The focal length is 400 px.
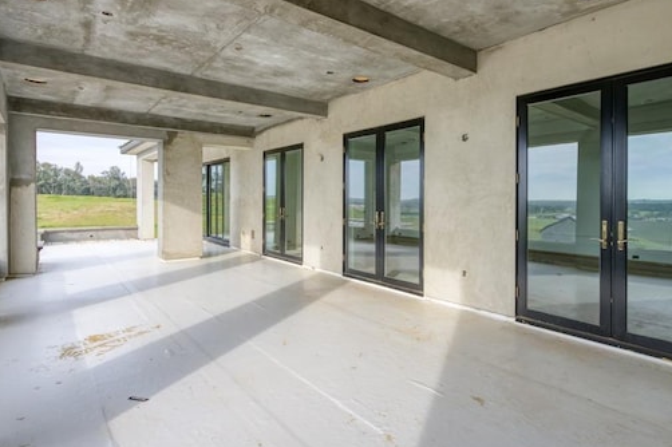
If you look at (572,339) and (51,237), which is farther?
(51,237)

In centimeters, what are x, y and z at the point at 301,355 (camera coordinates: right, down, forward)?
(-29, 118, 366)

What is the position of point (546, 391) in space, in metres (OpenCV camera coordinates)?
(1.57, 1.24, 2.90)

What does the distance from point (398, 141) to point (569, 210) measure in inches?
109

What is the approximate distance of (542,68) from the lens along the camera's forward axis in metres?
4.09

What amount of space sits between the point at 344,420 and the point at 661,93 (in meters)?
3.83

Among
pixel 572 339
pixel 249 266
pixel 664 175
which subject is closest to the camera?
pixel 664 175

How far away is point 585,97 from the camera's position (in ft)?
12.5

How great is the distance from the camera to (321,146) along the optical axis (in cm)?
774

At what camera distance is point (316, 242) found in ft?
26.2

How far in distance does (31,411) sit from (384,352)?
8.53 feet

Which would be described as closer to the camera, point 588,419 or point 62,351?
point 588,419

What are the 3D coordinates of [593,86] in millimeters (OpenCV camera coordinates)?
(2575, -1370, 3702)

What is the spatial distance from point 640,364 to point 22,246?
31.0ft

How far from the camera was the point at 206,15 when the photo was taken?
395cm

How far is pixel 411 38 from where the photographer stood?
396 cm

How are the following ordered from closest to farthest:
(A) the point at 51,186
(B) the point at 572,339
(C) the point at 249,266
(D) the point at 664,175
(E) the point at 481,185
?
(D) the point at 664,175 < (B) the point at 572,339 < (E) the point at 481,185 < (C) the point at 249,266 < (A) the point at 51,186

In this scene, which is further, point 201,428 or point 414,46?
point 414,46

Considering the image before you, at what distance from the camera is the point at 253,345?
3914mm

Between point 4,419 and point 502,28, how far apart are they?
5.26m

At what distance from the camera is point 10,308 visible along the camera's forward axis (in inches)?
212

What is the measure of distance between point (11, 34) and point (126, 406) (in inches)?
170

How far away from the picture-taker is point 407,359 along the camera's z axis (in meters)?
3.54
